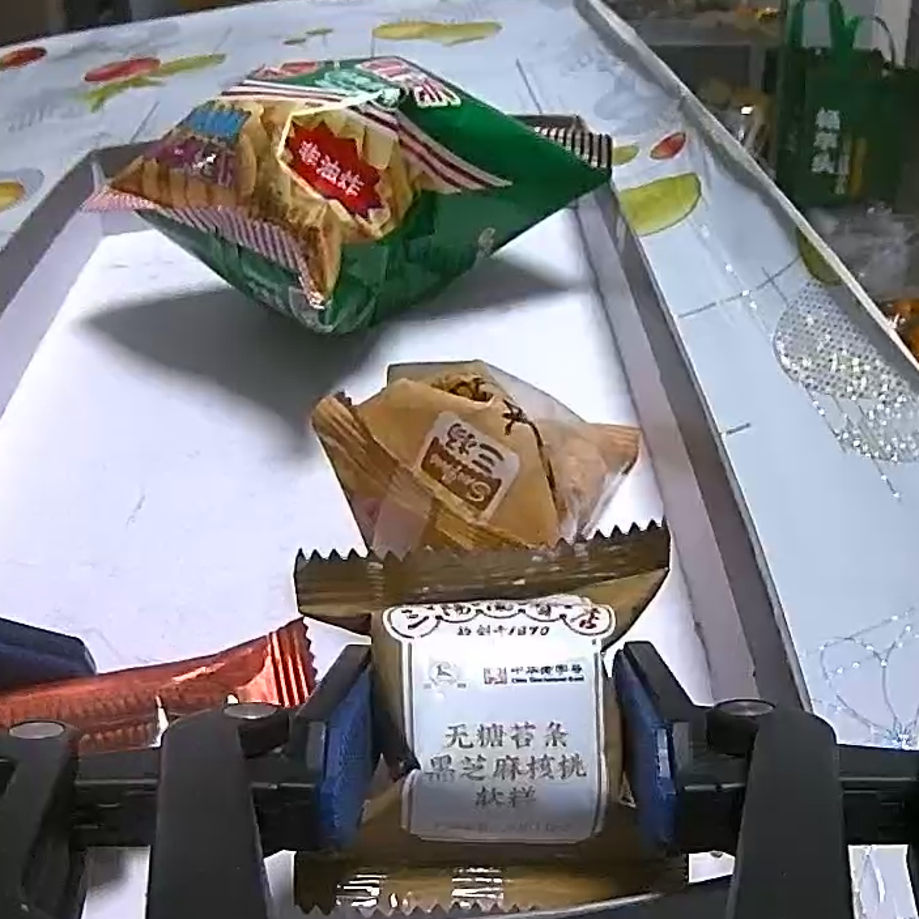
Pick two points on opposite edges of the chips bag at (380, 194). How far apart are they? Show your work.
Real span ≈ 8.0 cm
Edges: (295, 61), (440, 287)
Apparent span = √((440 − 295)² + (287 − 61)²) = 269 px
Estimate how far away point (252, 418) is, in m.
0.260
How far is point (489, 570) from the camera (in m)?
0.140
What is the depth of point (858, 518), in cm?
20.1
